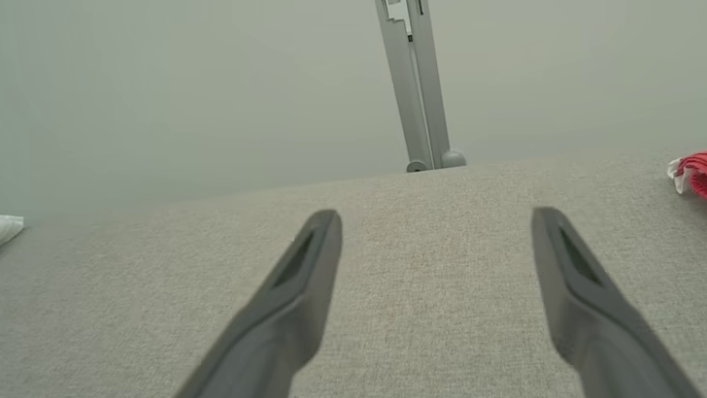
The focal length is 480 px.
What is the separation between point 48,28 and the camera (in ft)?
2.52

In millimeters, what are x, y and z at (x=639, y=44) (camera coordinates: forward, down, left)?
(572, -202, -371)

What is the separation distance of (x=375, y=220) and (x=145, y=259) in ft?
0.65

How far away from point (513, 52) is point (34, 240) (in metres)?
0.60

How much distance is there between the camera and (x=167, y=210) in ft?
1.72

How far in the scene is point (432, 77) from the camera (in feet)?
2.15

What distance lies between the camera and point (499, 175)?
0.41 metres

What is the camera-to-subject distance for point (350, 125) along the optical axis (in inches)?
28.28

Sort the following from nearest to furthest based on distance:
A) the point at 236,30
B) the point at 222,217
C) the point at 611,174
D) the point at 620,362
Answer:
the point at 620,362, the point at 611,174, the point at 222,217, the point at 236,30

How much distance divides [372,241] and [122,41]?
23.14 inches

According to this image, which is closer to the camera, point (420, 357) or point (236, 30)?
point (420, 357)

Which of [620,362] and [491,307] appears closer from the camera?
[620,362]

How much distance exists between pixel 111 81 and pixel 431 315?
69.9 centimetres

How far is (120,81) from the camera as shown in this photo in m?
0.78

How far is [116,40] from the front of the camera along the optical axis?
751 millimetres

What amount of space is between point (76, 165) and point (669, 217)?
0.89 m

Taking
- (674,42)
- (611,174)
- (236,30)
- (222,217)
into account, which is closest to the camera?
(611,174)

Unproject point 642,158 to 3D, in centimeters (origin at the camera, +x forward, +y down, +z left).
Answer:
(38.1, -3.4, -24.8)

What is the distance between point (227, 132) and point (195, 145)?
6.2cm

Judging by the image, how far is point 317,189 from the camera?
47.7 centimetres

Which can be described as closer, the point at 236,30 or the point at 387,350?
the point at 387,350

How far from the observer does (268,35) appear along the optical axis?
2.273 ft

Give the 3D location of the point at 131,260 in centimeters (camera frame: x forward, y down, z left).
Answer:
(43.3, 5.2, 18.6)
